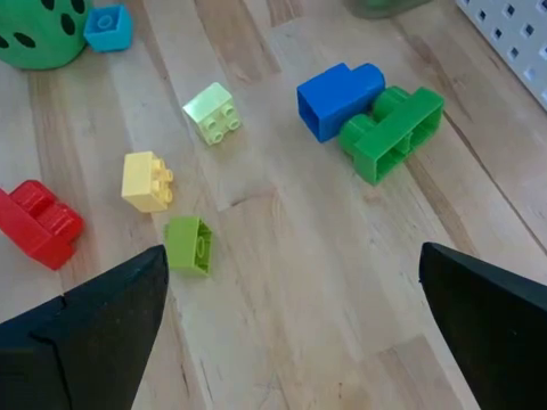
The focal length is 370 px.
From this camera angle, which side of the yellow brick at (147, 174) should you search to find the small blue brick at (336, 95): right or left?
Right.

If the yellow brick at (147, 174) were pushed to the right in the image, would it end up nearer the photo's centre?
Yes.

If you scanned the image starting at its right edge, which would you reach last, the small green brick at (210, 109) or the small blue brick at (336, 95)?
The small green brick.

